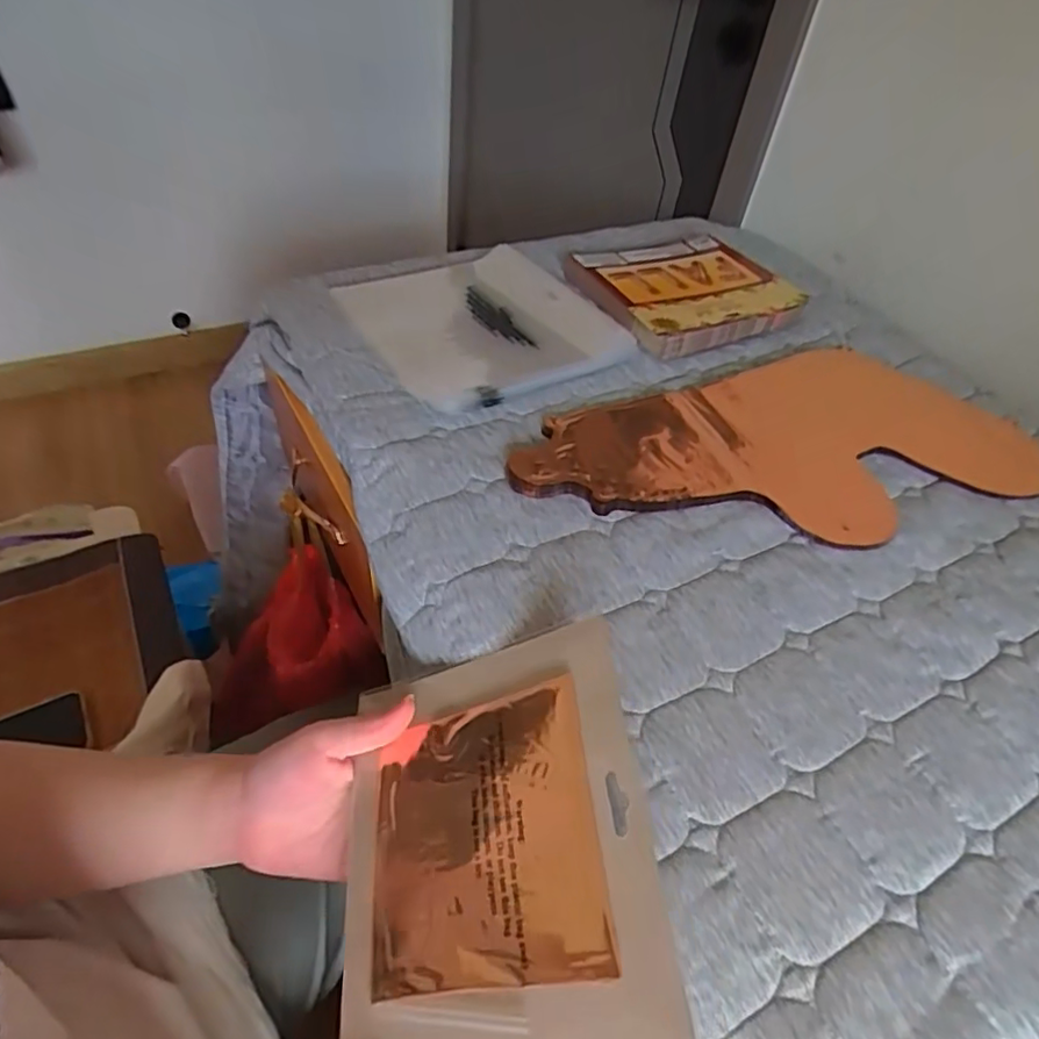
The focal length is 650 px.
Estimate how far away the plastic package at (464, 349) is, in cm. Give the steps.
Edges: (330, 291), (636, 349)
Physical size ≈ 29.1 cm
Apparent size = √((636 − 330)² + (349 − 291)²) = 311 px
Distance from the camera = focal length × physical size / apparent size = 650 × 29.1 / 311 = 60.8 cm
